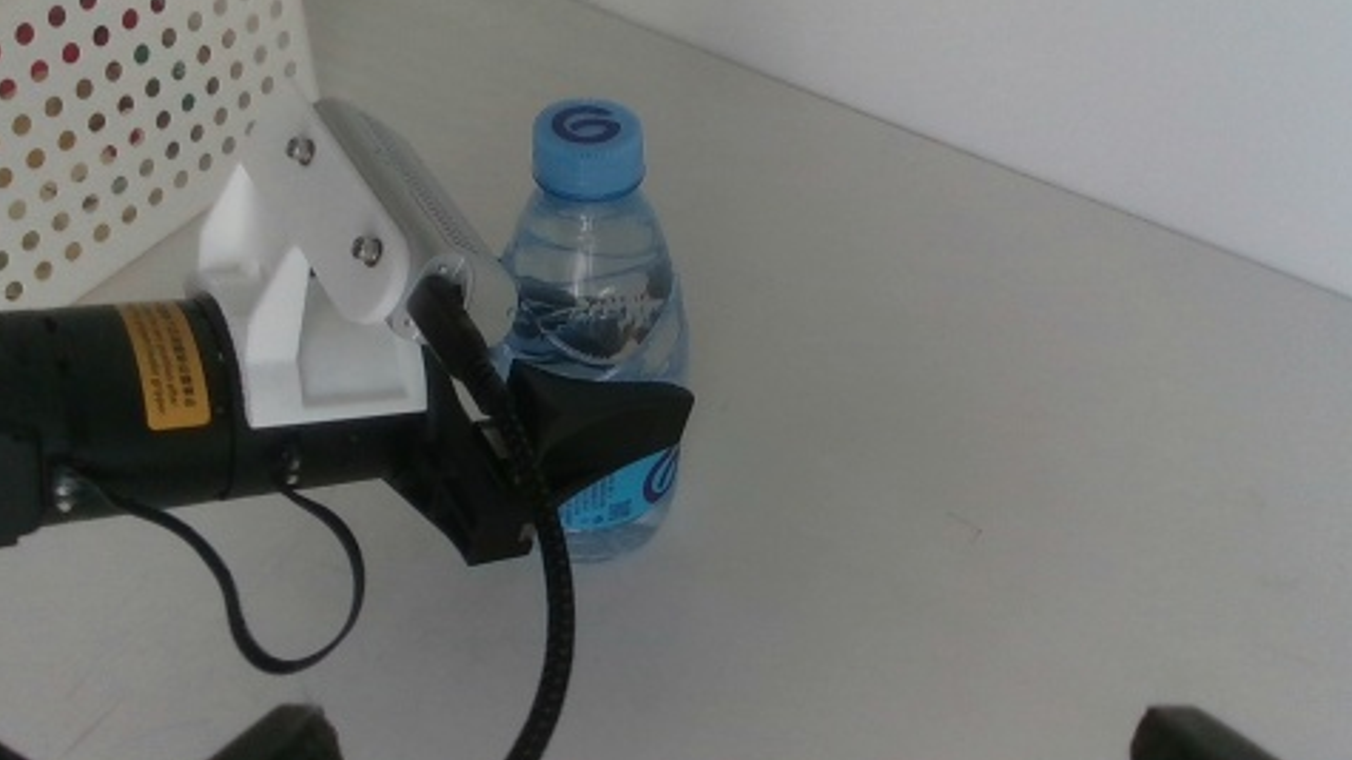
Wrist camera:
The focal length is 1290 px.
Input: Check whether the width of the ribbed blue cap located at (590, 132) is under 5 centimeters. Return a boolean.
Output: true
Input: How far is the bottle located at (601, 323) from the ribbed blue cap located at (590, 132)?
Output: approximately 5.4 centimeters
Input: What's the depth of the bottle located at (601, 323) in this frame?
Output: approximately 37.4 centimeters
